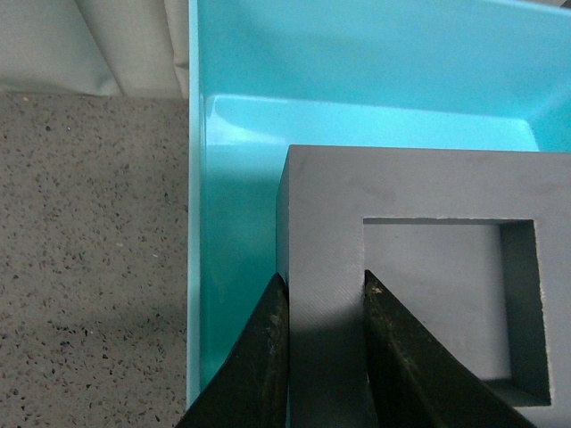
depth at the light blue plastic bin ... 247 mm
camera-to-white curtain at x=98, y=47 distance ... 221 mm
